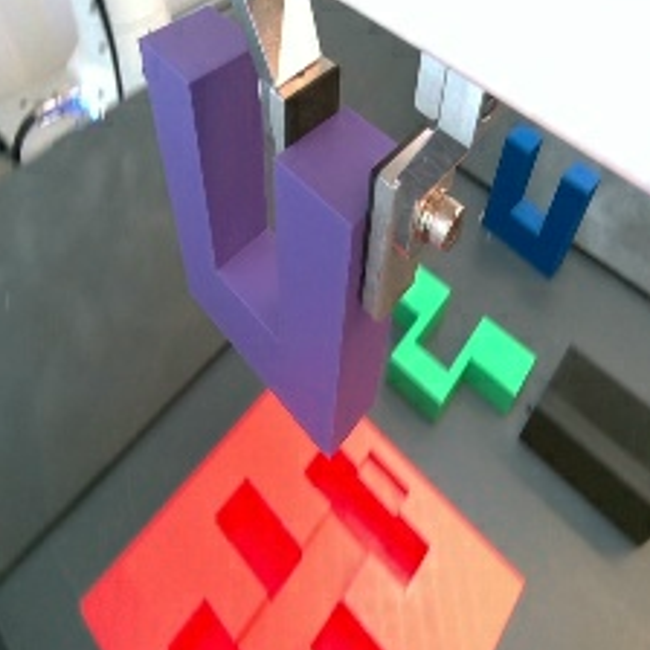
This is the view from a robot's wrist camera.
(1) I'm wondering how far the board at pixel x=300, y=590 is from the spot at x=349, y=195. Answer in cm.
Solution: 27.1cm
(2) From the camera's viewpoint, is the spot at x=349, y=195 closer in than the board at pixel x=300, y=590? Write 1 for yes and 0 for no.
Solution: 1
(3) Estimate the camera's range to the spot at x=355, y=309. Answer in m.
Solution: 0.150m
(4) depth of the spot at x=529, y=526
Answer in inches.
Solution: 16.1in
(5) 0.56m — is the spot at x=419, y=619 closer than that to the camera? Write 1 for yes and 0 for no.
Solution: 1
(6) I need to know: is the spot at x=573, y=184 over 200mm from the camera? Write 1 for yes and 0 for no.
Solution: 1
